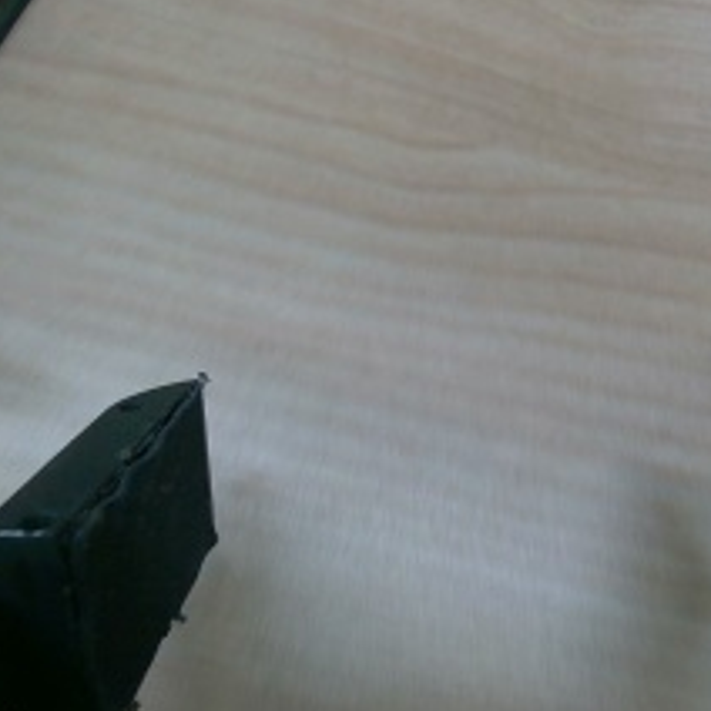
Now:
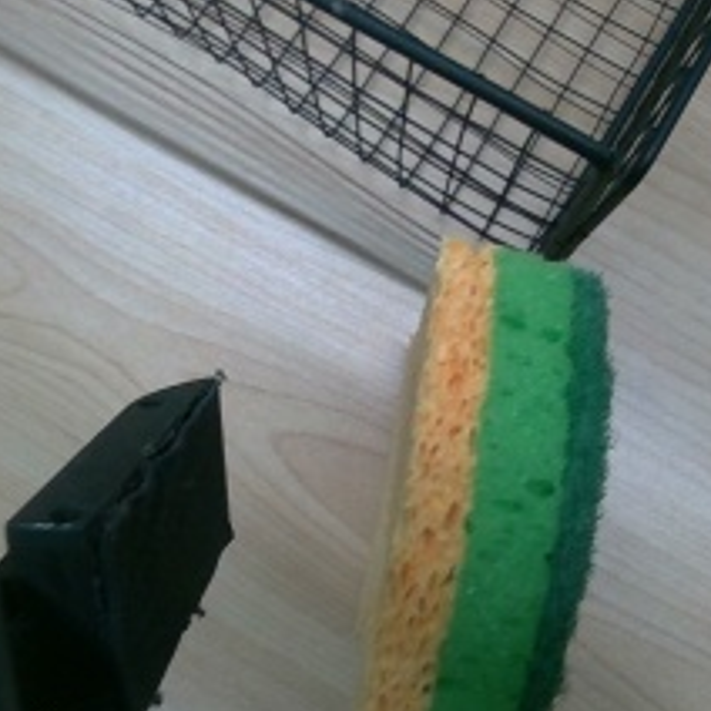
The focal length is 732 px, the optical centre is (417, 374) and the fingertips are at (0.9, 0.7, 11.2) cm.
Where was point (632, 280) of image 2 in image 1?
[6, 219]
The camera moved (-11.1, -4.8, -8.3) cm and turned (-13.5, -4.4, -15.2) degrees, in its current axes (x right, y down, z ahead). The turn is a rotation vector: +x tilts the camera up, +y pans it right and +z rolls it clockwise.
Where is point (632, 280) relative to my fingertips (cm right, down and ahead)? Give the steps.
Match in image 1: (6, 219)
Lens distortion: small
With the camera's turn undone = (6, 219) rotated by (13.5, 4.4, 15.2) degrees = (121, -68)
Disparity in x = 121 − 632 = -511 px
Pixels from centre = 121 − 417 = -296 px
Depth = (focal length × move right − pixels from centre × move ahead) ÷ disparity = (732 × (-11.1) − (-296) × (-8.3)) ÷ (-511) = (-8125.2 − 2456.8) ÷ (-511) = -10582 ÷ (-511) = 20.7 cm
Right of the camera = (x − centre x) × depth ÷ focal length = (632 − 417) × 20.7 ÷ 732 = 6.1 cm
Down from the camera = (y − centre y) × depth ÷ focal length = (280 − 374) × 20.7 ÷ 732 = -2.7 cm
From the fingertips = (right, down, depth) − fingertips = (6.1, -2.7, 20.7) − (0.9, 0.7, 11.2) = (5.2, -3.4, 9.5) cm
Would the fingertips close on that exact spot? no
